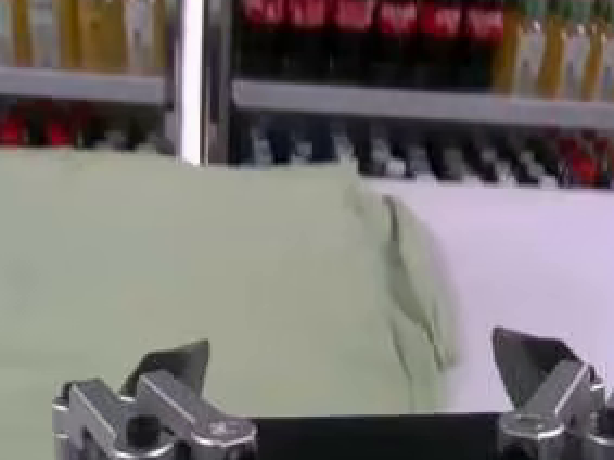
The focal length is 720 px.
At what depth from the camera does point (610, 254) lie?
486 mm

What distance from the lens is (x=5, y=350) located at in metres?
0.369

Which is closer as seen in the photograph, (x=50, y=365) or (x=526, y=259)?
(x=50, y=365)

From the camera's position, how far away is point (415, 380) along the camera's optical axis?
1.200 feet

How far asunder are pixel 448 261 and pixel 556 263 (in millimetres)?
74

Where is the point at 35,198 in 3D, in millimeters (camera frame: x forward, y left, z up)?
(505, 187, 22)

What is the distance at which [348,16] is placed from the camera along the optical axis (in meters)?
0.789

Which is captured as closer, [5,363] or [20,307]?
[5,363]

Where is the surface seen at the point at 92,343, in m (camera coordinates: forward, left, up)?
(0.376, 0.110, -0.058)

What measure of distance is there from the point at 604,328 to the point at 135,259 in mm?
282

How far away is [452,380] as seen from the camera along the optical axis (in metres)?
0.367

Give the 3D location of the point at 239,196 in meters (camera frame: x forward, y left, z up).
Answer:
(0.526, 0.048, 0.025)

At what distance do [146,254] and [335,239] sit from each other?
12.2 centimetres

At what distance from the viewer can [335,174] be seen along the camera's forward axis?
56.8 centimetres

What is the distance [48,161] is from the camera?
55.5 cm

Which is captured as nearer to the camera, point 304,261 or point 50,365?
point 50,365

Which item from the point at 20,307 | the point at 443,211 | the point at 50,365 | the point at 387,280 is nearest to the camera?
the point at 50,365

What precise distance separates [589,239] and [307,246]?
20.3cm

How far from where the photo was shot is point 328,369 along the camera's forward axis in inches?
14.43

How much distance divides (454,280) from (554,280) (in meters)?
0.066

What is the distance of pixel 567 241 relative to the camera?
0.498 meters

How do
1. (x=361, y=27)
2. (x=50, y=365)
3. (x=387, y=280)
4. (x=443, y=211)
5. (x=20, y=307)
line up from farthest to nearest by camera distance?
(x=361, y=27)
(x=443, y=211)
(x=387, y=280)
(x=20, y=307)
(x=50, y=365)

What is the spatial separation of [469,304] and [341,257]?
3.44 inches
